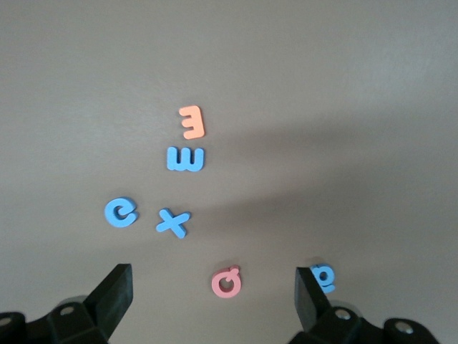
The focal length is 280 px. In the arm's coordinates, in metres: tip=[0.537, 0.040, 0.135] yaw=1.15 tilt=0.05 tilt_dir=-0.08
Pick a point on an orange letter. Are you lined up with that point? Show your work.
Orange letter: at (195, 122)
Spot straight below the gripper: (219, 215)
Error right in the image ≈ -0.022 m
Error up in the image ≈ 0.100 m
Image right, in the arm's axes = (cos(yaw), sin(yaw)) = (cos(1.15), sin(1.15)) = (0.408, 0.913)
Image up, in the arm's axes = (-sin(yaw), cos(yaw)) = (-0.913, 0.408)
Move = error right × image right + error up × image up = -0.022 × (0.408, 0.913) + 0.100 × (-0.913, 0.408) = (-0.100, 0.021) m
New position = tip + move = (0.537, 0.040) + (-0.100, 0.021) = (0.437, 0.061) m
Length of the move = √((-0.100)² + 0.021²) = 0.102 m
Lined up (within 0.02 m)? 0.102 ≥ 0.02, so no
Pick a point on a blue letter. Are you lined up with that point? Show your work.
Blue letter: at (175, 164)
Spot straight below the gripper: (219, 215)
Error right in the image ≈ -0.043 m
Error up in the image ≈ 0.057 m
Image right, in the arm's axes = (cos(yaw), sin(yaw)) = (cos(1.15), sin(1.15)) = (0.408, 0.913)
Image up, in the arm's axes = (-sin(yaw), cos(yaw)) = (-0.913, 0.408)
Move = error right × image right + error up × image up = -0.043 × (0.408, 0.913) + 0.057 × (-0.913, 0.408) = (-0.070, -0.016) m
New position = tip + move = (0.537, 0.040) + (-0.070, -0.016) = (0.467, 0.024) m
Length of the move = √((-0.070)² + (-0.016)²) = 0.072 m
Lined up (within 0.02 m)? 0.072 ≥ 0.02, so no
